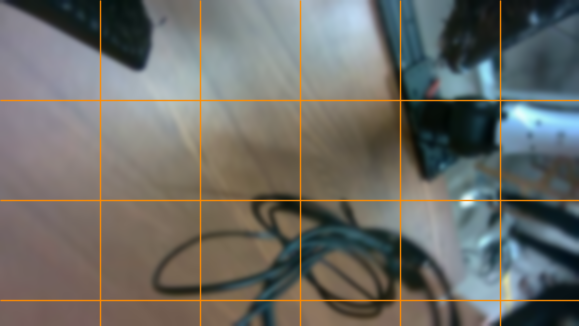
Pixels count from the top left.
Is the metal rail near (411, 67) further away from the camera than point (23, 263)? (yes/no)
yes

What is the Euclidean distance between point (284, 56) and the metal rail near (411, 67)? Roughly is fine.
about 23 cm

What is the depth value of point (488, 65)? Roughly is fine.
about 168 cm

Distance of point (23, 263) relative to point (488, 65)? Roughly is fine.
about 210 cm

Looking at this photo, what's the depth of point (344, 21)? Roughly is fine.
about 46 cm

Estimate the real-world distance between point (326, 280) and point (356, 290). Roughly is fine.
about 10 cm

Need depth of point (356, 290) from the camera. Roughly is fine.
about 66 cm

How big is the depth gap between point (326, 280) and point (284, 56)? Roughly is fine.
about 18 cm

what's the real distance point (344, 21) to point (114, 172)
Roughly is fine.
about 41 cm

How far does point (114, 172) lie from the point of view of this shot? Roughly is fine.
about 40 cm

